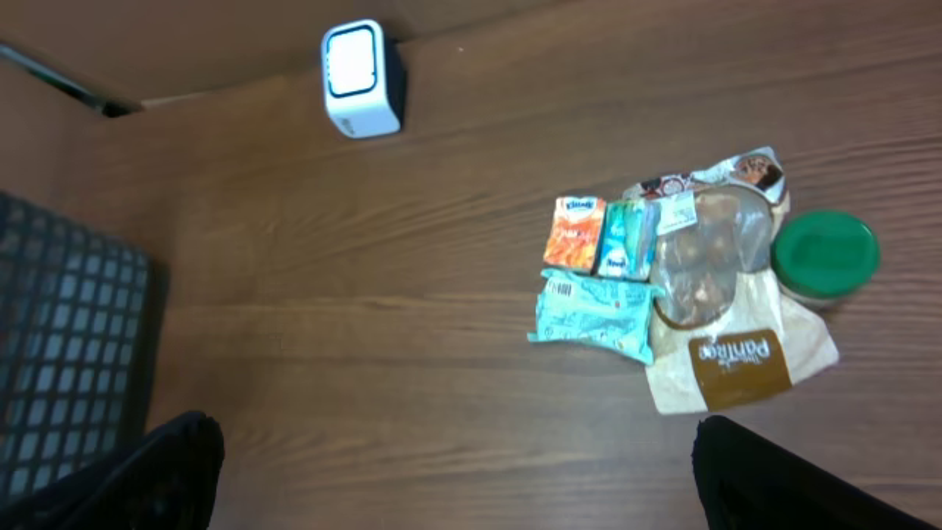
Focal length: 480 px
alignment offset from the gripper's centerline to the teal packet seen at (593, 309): 0.121 m to the right, then 0.162 m down
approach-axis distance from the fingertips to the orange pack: 0.399 m
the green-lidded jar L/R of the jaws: right
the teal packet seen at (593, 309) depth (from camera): 0.463 m
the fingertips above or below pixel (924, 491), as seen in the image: above
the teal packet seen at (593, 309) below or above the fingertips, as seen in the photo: above
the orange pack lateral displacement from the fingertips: 0.114 m to the right
